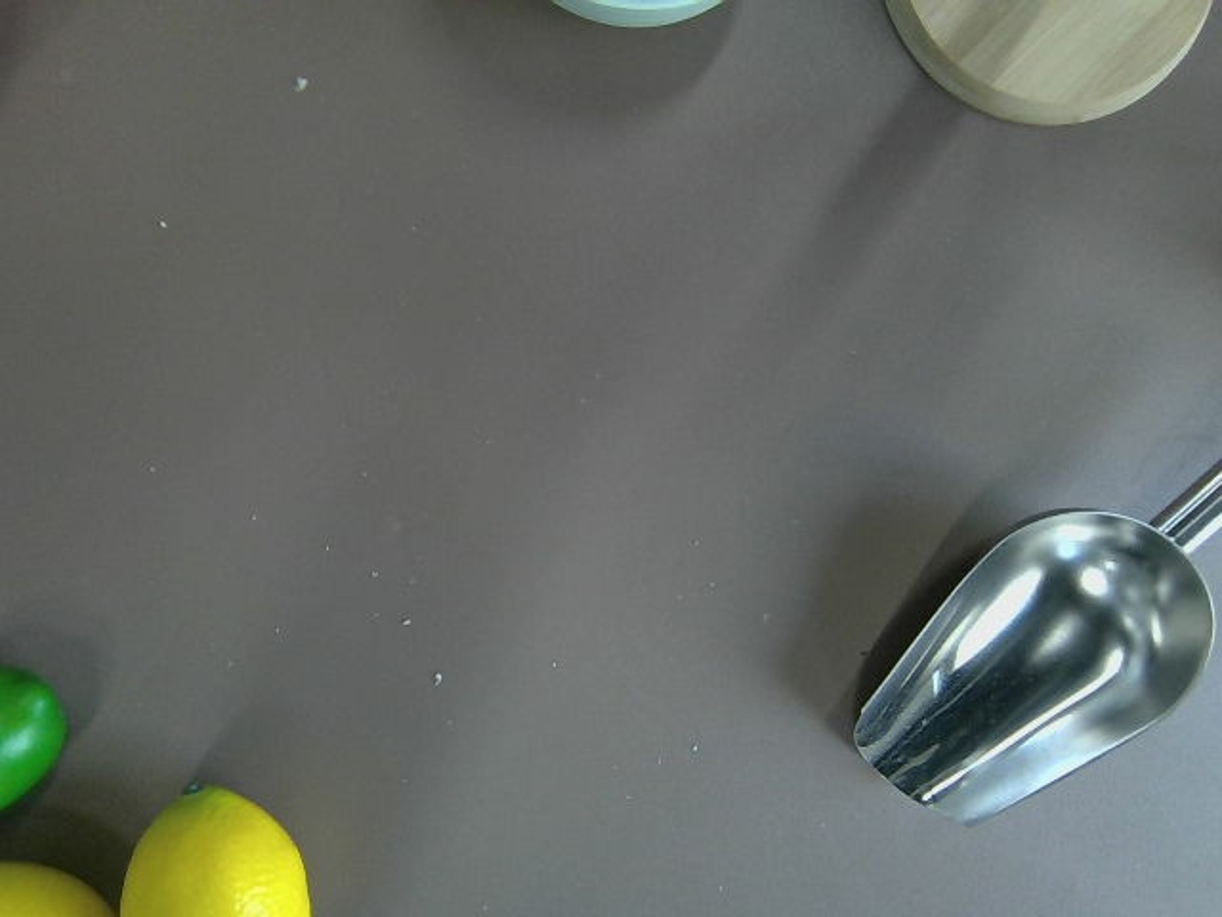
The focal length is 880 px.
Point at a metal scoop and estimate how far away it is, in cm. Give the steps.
Position in the image: (1075, 635)
Edges: (1003, 541), (1118, 744)
Apparent span = sqrt((1118 - 1003)^2 + (744 - 541)^2) = 233 px
Actual span ≈ 9.7 cm
Distance from the camera = focal length * actual span / apparent span = 880 * 9.7 / 233 = 36.6 cm
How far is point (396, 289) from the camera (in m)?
0.372
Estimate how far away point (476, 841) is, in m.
0.376
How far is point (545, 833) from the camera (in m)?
0.377
